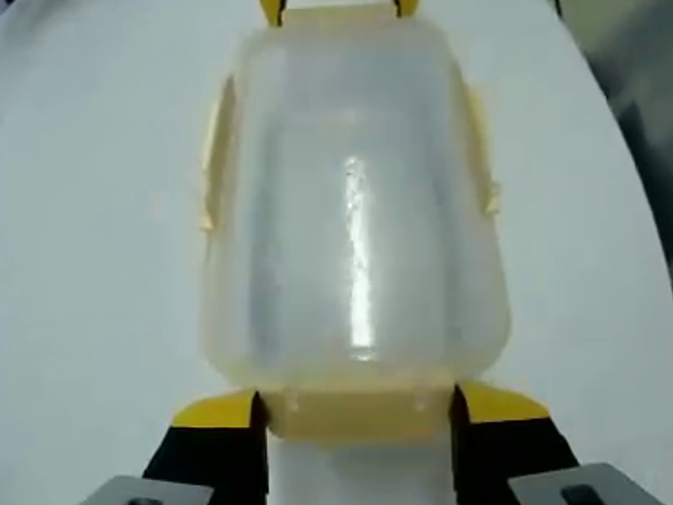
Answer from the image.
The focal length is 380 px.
Operator: What is the distance between the point at (338, 468) and the point at (453, 6), measured point to point, in mm? Digits only.
Robot: 346
Operator: Need depth of the white table at (40, 247) from the camera. In mm, please. Digits only.
Robot: 227
Operator: What's the camera's distance to the point at (617, 238), in mm? Digits only.
Robot: 194
Operator: Need depth of the point at (212, 249) from the camera. In mm, please. Digits only.
Robot: 208
Operator: Could you check which is nearer to the camera, the point at (251, 206) or the point at (58, 76)?
Robot: point at (251, 206)
